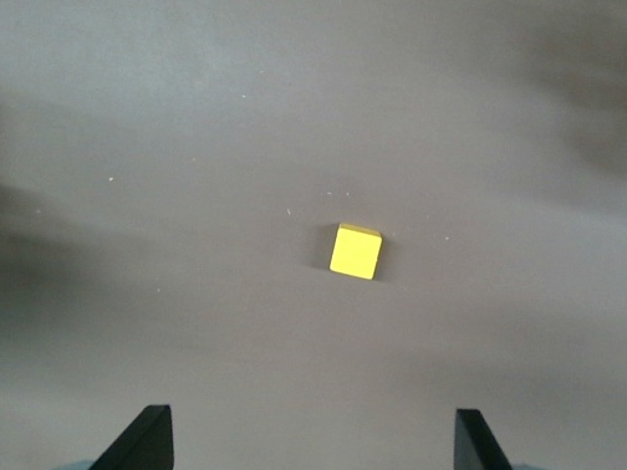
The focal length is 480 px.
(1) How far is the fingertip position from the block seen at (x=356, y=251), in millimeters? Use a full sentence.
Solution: The straight-line distance between the gripper tips and the block seen at (x=356, y=251) is 392 millimeters.
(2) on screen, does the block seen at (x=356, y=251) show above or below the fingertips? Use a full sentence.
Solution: In the photo, the block seen at (x=356, y=251) is above the fingertips.
